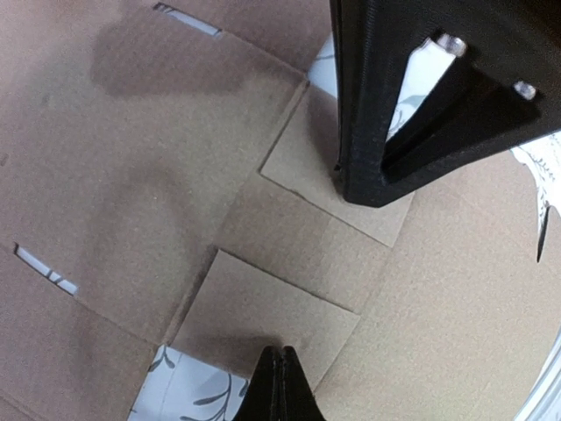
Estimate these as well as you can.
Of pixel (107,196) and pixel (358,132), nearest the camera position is pixel (358,132).
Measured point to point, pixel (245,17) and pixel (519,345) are 0.227m apart.
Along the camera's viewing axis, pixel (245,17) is 0.101m out.
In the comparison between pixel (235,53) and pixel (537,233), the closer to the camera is pixel (235,53).
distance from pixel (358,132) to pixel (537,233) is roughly 0.155m
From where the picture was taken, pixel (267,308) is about 0.099m away.
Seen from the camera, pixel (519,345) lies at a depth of 0.127m.
